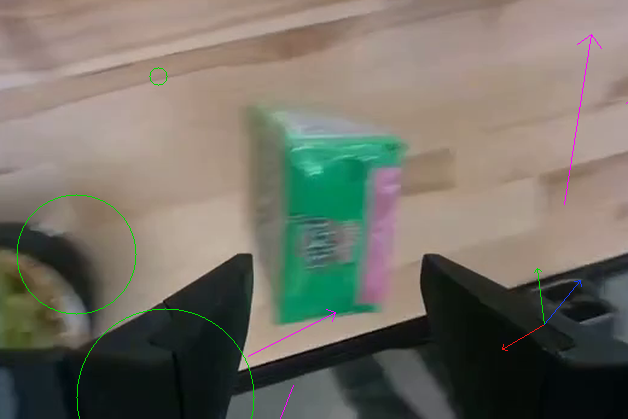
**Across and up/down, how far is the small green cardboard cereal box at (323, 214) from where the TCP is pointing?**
left 5 mm, then up 5 mm

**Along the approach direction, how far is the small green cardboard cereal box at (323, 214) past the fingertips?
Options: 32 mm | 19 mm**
32 mm

